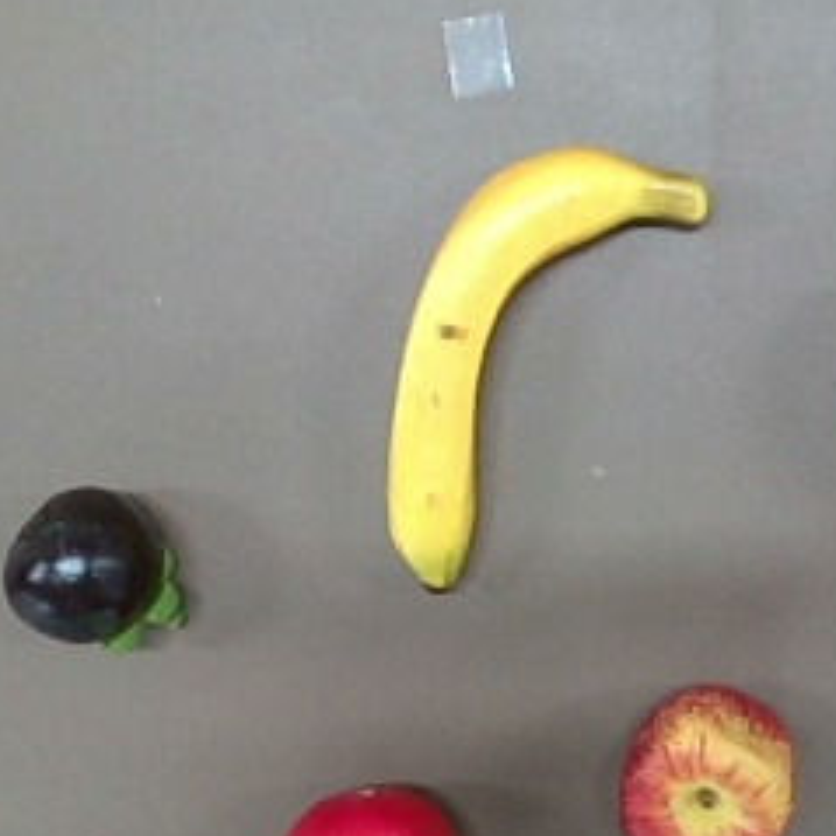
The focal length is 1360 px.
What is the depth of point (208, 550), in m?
0.573
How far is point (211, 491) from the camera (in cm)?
56.8
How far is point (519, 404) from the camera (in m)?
0.552
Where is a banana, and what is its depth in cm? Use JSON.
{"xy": [561, 197], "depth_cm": 50.6}
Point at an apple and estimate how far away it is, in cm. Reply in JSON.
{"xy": [708, 781], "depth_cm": 50.7}
